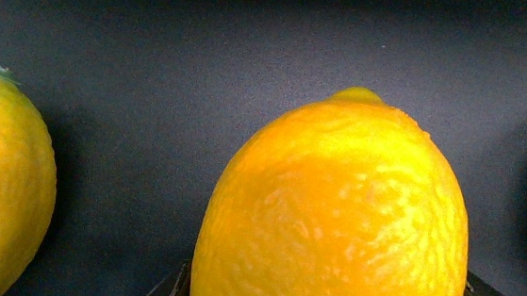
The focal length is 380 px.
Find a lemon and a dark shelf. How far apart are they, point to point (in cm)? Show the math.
Lemon: pixel (330, 252), depth ≈ 6.4 cm
Dark shelf: pixel (265, 45), depth ≈ 13.4 cm
Offset across the image ≈ 6.4 cm
Depth offset = 13.4 − 6.4 = 7.0 cm
Distance = √(offset across the image² + depth offset²) = √(6.4² + 7.0²) = 9.5 cm
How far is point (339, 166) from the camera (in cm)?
6.7
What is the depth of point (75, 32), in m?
0.13
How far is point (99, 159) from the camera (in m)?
0.13
